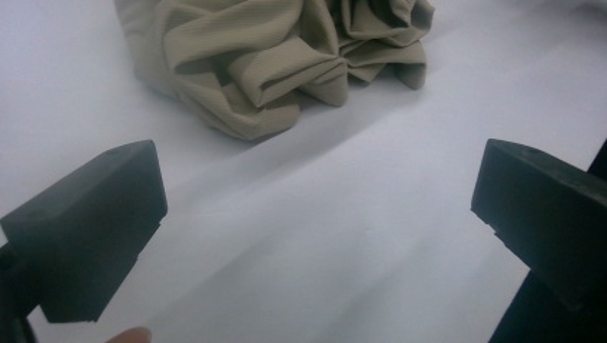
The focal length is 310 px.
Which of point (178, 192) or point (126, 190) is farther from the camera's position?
point (178, 192)

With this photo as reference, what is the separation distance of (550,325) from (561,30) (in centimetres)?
25.6

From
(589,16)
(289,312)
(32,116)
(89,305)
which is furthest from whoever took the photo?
(589,16)

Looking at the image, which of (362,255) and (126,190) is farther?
(362,255)

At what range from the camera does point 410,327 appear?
4.42 inches

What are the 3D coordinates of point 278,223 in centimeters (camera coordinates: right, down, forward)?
(-1.0, 2.1, 12.9)

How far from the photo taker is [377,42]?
17.3 centimetres

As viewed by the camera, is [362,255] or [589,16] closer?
[362,255]

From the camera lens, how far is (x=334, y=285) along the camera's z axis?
117 millimetres

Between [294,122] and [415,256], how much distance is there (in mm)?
85

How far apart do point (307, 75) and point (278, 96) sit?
0.053 ft

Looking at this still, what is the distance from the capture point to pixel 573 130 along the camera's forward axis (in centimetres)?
18.8

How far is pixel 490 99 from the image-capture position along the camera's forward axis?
0.637 feet

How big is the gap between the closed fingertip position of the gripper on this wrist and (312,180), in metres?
0.036

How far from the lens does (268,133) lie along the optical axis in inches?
5.88

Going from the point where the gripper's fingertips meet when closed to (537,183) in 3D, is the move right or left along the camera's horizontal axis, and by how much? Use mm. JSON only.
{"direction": "right", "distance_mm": 46}

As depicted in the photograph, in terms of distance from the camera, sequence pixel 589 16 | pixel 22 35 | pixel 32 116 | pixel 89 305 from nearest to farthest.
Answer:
pixel 89 305, pixel 32 116, pixel 22 35, pixel 589 16

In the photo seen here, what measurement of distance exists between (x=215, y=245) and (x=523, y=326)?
0.398 feet

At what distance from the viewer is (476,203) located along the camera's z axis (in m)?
0.084

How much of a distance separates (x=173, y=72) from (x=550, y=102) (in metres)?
0.226

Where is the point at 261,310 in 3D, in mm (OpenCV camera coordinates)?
(-15, 49, 109)

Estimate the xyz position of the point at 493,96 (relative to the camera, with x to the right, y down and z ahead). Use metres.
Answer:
(0.120, -0.048, 0.196)

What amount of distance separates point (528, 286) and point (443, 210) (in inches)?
1.72

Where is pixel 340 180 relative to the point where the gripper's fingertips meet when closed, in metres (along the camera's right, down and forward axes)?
(0.012, 0.009, 0.037)

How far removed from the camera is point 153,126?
14.8cm

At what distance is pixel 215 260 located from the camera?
0.117 metres

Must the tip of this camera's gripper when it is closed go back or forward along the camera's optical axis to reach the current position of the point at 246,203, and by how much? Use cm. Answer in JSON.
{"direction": "forward", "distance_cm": 2.4}
